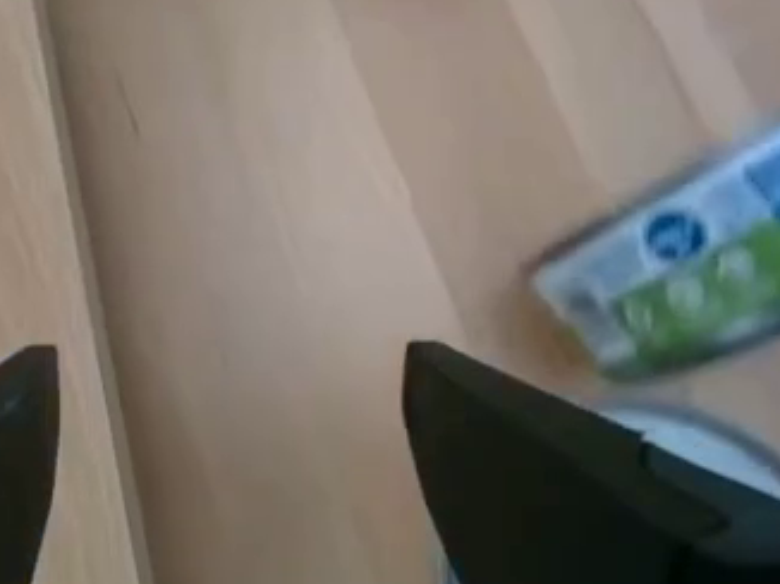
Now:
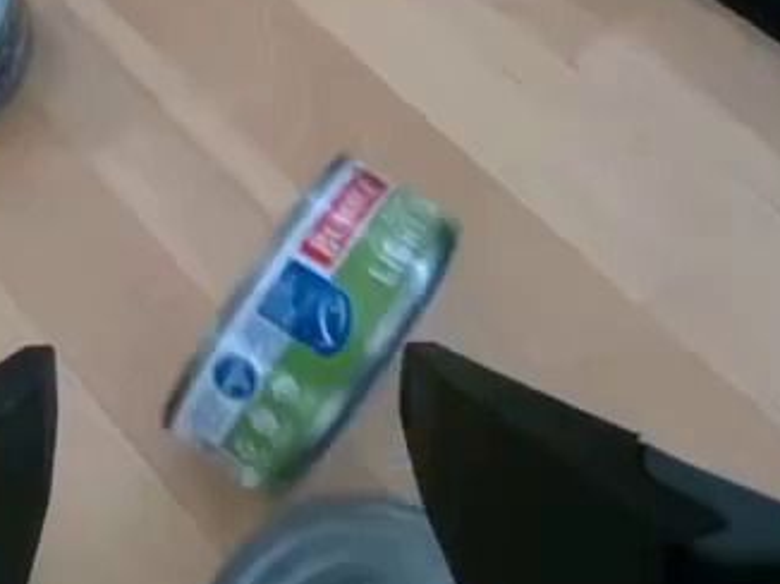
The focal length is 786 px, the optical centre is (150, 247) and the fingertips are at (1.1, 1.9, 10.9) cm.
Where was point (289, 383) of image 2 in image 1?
[746, 263]
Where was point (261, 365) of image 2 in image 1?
[718, 233]
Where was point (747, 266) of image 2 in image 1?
out of view
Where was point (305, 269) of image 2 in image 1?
out of view
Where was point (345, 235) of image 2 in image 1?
out of view
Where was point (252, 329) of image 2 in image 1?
[726, 192]
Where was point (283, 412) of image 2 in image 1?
[718, 293]
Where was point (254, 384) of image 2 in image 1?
[697, 250]
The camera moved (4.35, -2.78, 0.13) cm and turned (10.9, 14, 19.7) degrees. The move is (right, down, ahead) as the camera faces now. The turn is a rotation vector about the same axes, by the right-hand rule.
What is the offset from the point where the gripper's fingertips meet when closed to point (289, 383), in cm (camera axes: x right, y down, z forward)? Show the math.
Same point in image 1: (746, 263)
Lens distortion: small
With the camera's turn undone = (746, 263) rotated by (-10.9, -14, -19.7) degrees = (488, 253)
Shift in x = 488 - 289 = 199 px
Pixels from centre = 488 - 150 = 338 px
Depth = (focal length * move right - pixels from centre * move ahead) / shift = (786 * 4.35 - 338 * 0.13) / 199 = (3419.1 - 43.94) / 199 = 3375.16 / 199 = 17.0 cm
Right of the camera = (x - centre x) * depth / focal length = (289 - 150) * 17.0 / 786 = 3.0 cm
Down from the camera = (y - centre y) * depth / focal length = (383 - 247) * 17.0 / 786 = 2.9 cm
Offset = (right, down, depth) - fingertips = (3.0, 2.9, 17.0) - (1.1, 1.9, 10.9) = (1.9, 1.0, 6.1) cm
Between the fingers? no
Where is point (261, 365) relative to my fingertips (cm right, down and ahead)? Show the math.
Same point in image 1: (718, 233)
Lens distortion: small
With the camera's turn undone = (718, 233) rotated by (-10.9, -14, -19.7) degrees = (458, 237)
Shift in x = 458 - 261 = 197 px
Pixels from centre = 458 - 150 = 308 px
Depth = (focal length * move right - pixels from centre * move ahead) / shift = (786 * 4.35 - 308 * 0.13) / 197 = (3419.1 - 40.04) / 197 = 3379.06 / 197 = 17.2 cm
Right of the camera = (x - centre x) * depth / focal length = (261 - 150) * 17.2 / 786 = 2.4 cm
Down from the camera = (y - centre y) * depth / focal length = (365 - 247) * 17.2 / 786 = 2.6 cm
Offset = (right, down, depth) - fingertips = (2.4, 2.6, 17.2) - (1.1, 1.9, 10.9) = (1.3, 0.7, 6.3) cm
Between the fingers? no
